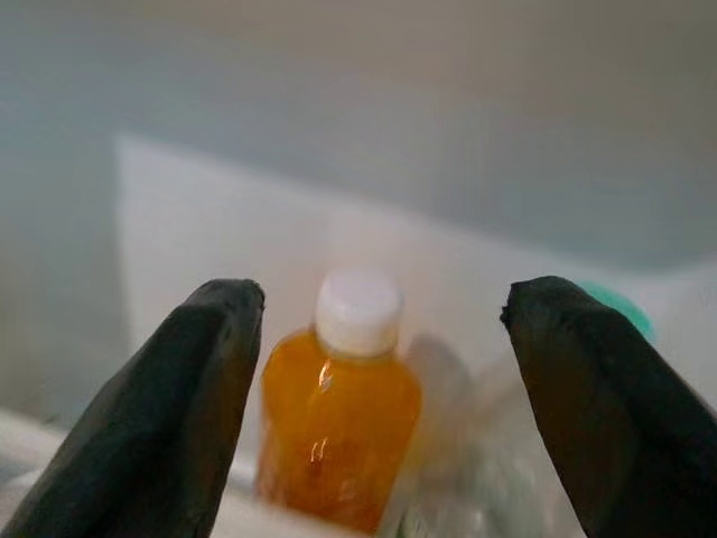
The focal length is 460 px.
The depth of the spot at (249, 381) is nine centimetres.
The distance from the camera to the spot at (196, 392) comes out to six centimetres.
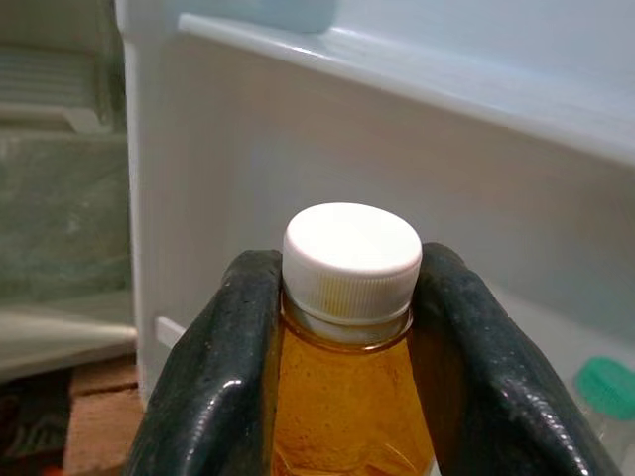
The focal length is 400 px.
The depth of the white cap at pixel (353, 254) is seven centimetres.
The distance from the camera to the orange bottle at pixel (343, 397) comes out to eight centimetres.
